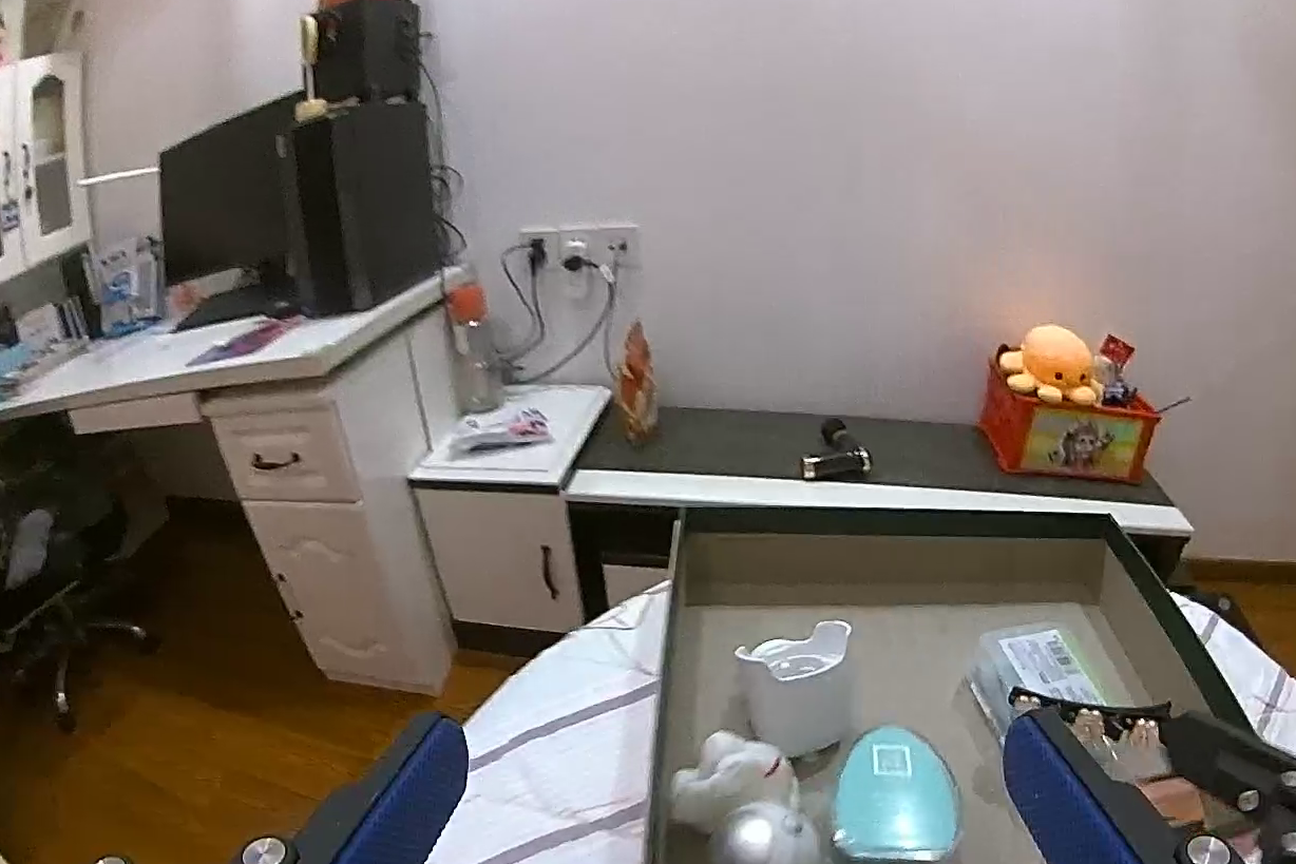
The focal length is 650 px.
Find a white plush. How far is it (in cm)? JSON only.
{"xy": [734, 772], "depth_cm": 23.2}
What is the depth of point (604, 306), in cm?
125.1
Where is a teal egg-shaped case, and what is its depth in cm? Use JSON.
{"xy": [888, 799], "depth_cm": 23.7}
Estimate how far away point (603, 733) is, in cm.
30.4
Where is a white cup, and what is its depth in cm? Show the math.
Position in the image: (795, 688)
Opposite edges: (739, 689), (851, 689)
Size in the image = 851 - 739 = 112 px
True size: about 5.0 cm
Distance from the camera = focal length * true size / size in the image = 650 * 5.0 / 112 = 29.0 cm
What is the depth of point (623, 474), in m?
1.128
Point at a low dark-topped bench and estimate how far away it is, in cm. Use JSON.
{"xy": [925, 454], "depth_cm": 120.9}
